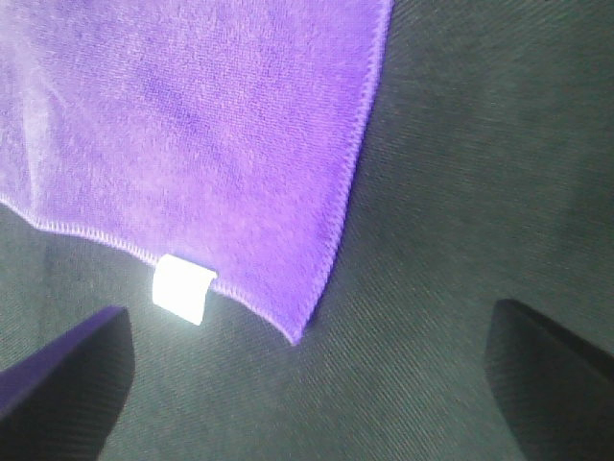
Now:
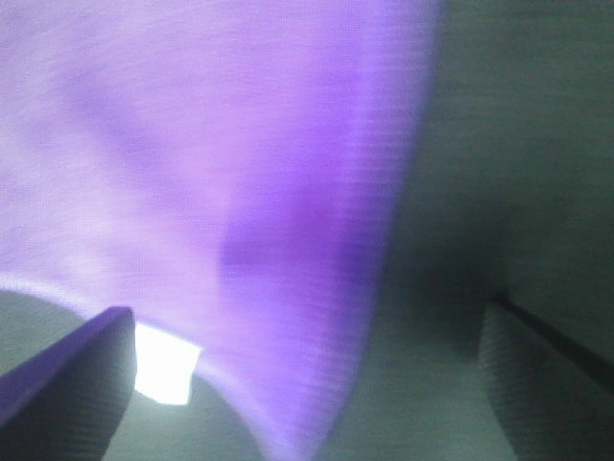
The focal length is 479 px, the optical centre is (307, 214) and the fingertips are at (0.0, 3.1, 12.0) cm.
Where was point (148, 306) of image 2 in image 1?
[180, 244]
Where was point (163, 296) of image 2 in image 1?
[192, 235]
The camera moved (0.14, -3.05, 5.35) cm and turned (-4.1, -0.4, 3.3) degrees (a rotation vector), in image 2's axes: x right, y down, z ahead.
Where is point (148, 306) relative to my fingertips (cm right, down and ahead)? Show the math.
Match in image 1: (180, 244)
Lens distortion: small
Without the rotation = (180, 244) rotated by (4.1, 0.4, -3.3) degrees = (185, 217)
Parallax in y = 217 − 306 = -89 px
Pixels from centre = 217 − 214 = 3 px
Depth = (focal length × move down − pixels from centre × move ahead) / parallax = (479 × (-3.05) − 3 × 5.35) / (-89) = (-1460.95 − 16.05) / (-89) = -1477 / (-89) = 16.6 cm
Right of the camera = (x − centre x) × depth / focal length = (148 − 307) × 16.6 / 479 = -5.5 cm
Down from the camera = (y − centre y) × depth / focal length = (306 − 214) × 16.6 / 479 = 3.2 cm
From the fingertips = (right, down, depth) − fingertips = (-5.5, 3.2, 16.6) − (0.0, 3.1, 12.0) = (-5.5, 0.1, 4.6) cm
Between the fingers? no
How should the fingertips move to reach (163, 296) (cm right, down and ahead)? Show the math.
Match in image 1: (192, 235)
Lens distortion: small
Without the rotation = (192, 235) rotated by (4.1, 0.4, -3.3) degrees = (196, 207)
Parallax in y = 207 − 296 = -89 px
Pixels from centre = 207 − 214 = -7 px
Depth = (focal length × move down − pixels from centre × move ahead) / parallax = (479 × (-3.05) − (-7) × 5.35) / (-89) = (-1460.95 − (-37.45)) / (-89) = -1423.5 / (-89) = 16.0 cm
Right of the camera = (x − centre x) × depth / focal length = (163 − 307) × 16.0 / 479 = -4.8 cm
Down from the camera = (y − centre y) × depth / focal length = (296 − 214) × 16.0 / 479 = 2.7 cm
From the fingertips = (right, down, depth) − fingertips = (-4.8, 2.7, 16.0) − (0.0, 3.1, 12.0) = (-4.8, -0.4, 4.0) cm
Between the fingers? no
